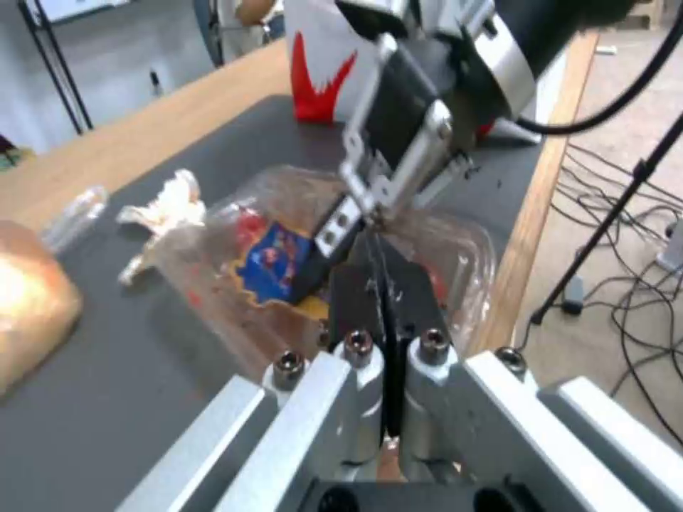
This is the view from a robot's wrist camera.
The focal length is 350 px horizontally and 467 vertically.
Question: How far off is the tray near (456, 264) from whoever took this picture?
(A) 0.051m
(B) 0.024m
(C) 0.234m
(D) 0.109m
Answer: (C)

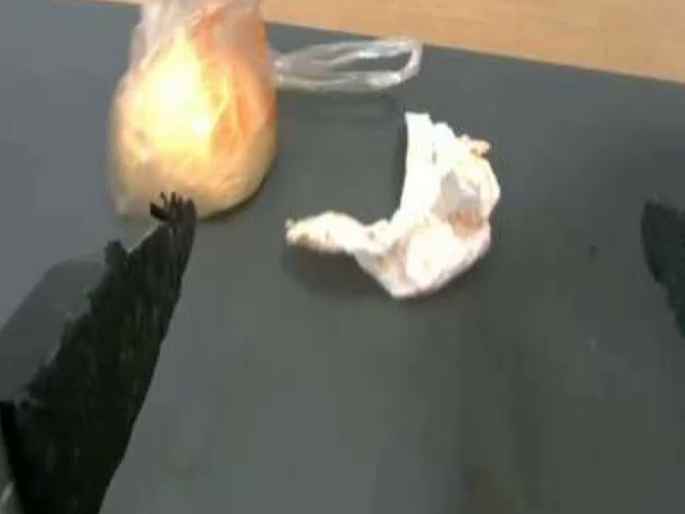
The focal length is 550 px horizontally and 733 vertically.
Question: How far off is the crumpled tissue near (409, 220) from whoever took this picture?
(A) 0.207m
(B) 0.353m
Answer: (A)

